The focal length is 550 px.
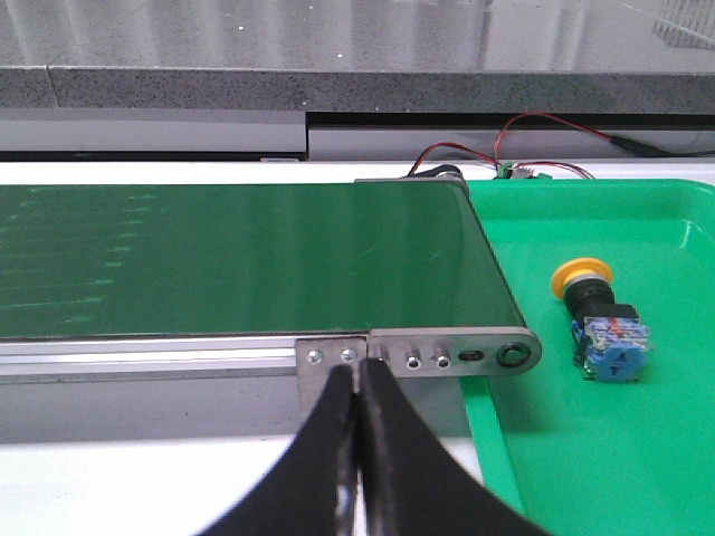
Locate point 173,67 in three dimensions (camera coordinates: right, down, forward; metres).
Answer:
(-0.160, -0.167, 0.493)

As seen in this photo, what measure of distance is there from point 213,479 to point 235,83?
0.352 meters

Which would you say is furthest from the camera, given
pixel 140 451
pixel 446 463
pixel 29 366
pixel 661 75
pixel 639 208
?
pixel 661 75

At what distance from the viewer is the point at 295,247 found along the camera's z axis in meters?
0.313

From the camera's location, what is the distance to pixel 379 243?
316 millimetres

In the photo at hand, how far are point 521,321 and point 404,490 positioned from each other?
8.07 inches

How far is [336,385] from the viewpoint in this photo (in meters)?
0.100

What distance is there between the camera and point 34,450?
0.279 m

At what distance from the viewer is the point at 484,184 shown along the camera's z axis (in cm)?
45.8

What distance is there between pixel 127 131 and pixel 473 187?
33.8 cm

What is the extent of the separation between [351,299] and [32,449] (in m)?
0.177

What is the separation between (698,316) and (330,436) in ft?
1.201

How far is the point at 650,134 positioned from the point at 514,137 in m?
0.139

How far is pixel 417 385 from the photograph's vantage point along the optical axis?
310 mm

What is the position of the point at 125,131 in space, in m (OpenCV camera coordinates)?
(-0.223, -0.121, 0.542)

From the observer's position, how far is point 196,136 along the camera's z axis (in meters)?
0.549

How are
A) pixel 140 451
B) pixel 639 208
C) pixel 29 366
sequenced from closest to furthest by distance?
pixel 29 366, pixel 140 451, pixel 639 208

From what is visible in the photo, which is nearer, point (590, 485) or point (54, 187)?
point (590, 485)

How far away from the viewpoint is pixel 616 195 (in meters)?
0.458

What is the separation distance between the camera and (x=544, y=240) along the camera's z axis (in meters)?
0.440

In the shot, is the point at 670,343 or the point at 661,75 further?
the point at 661,75

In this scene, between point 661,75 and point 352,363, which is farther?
point 661,75

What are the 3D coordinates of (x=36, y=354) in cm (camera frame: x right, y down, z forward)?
(-14.3, 4.5, 25.1)
